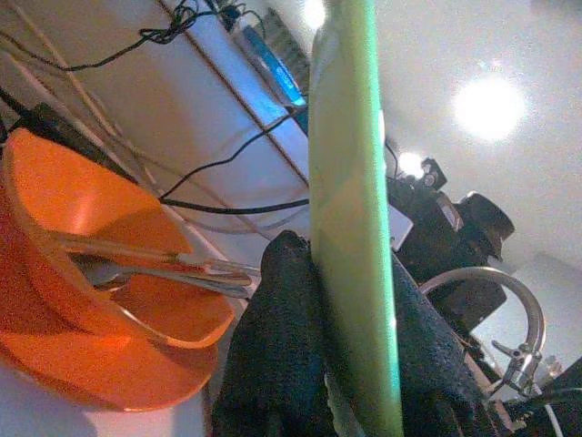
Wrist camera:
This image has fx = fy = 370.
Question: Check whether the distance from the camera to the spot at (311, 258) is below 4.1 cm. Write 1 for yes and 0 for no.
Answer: 0

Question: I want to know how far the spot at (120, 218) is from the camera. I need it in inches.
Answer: 13.0 in

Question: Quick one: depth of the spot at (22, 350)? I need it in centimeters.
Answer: 19.2 cm

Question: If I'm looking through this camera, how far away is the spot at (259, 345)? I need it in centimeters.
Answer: 6.2 cm

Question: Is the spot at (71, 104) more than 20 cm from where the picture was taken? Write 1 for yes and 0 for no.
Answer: 1

